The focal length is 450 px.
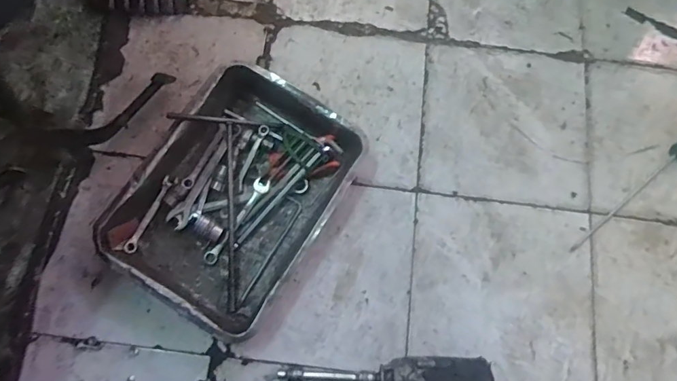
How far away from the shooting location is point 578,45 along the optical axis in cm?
88.0

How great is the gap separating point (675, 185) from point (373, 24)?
61.5 centimetres

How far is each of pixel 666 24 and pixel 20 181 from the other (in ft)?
3.951

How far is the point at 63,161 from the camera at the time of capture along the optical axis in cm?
72.3

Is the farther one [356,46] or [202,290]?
[356,46]

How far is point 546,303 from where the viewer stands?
745 mm

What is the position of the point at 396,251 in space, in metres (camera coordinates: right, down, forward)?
(0.096, 0.102, 0.747)

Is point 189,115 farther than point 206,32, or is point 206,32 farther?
point 206,32

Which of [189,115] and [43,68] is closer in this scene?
[189,115]

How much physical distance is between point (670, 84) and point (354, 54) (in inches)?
23.74

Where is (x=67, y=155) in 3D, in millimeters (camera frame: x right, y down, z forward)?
(-450, -57, 726)

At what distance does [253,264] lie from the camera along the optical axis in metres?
0.719

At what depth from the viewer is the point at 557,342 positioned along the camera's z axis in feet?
2.389

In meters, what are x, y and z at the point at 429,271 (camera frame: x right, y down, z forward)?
(0.149, 0.134, 0.740)

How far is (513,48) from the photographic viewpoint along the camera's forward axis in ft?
2.834

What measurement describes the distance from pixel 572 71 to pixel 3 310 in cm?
104.7

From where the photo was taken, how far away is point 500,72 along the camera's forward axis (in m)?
0.850

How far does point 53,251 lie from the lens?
69.8 centimetres

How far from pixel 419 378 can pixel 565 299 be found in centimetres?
29.9

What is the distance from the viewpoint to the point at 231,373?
678 millimetres

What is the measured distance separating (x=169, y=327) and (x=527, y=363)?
566 millimetres
